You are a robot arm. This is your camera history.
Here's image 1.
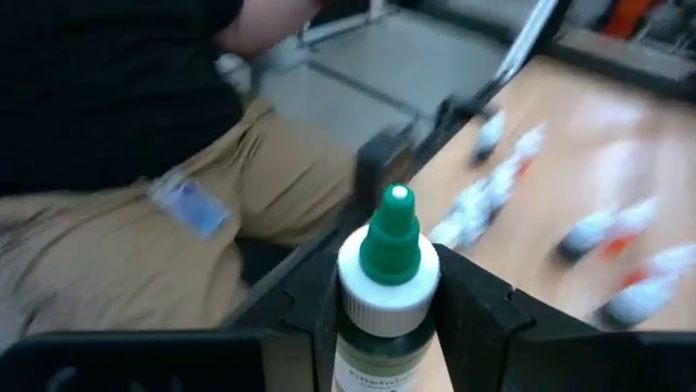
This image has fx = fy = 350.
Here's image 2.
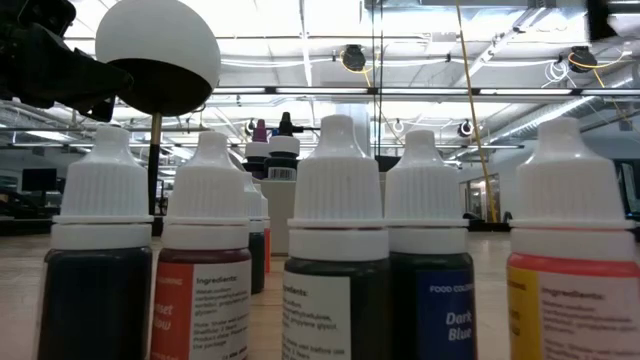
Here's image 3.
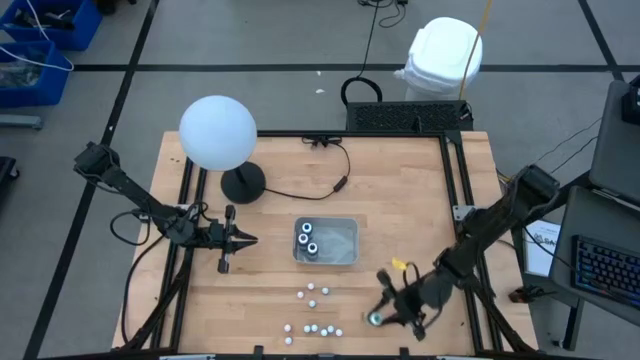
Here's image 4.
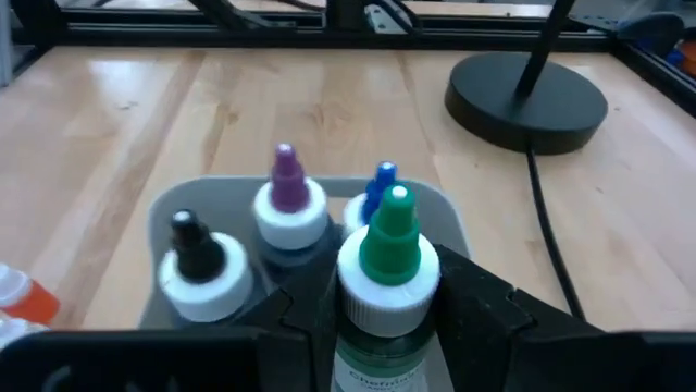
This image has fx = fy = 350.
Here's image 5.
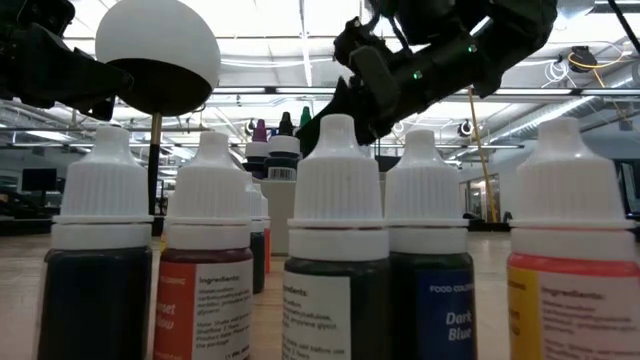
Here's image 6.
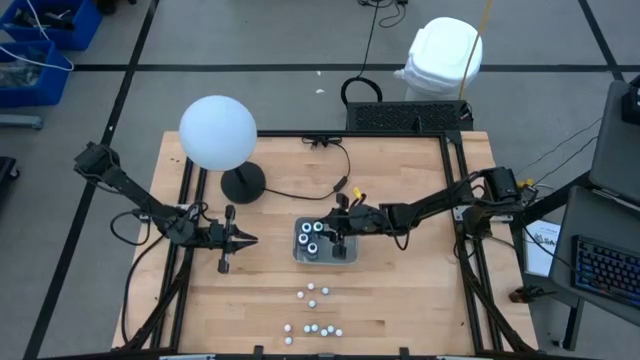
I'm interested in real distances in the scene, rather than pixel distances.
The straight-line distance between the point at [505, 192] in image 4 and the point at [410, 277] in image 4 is 23 centimeters.
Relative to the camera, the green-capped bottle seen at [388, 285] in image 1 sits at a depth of 9 centimeters.
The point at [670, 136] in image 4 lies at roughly 35 centimeters from the camera.
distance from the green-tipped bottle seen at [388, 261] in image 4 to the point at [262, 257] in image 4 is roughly 7 centimeters
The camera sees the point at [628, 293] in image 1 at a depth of 21 centimeters.
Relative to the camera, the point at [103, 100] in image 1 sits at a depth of 41 centimeters.
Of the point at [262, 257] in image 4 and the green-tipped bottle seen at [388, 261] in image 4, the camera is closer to the green-tipped bottle seen at [388, 261] in image 4.
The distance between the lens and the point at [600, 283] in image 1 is 25 centimeters.
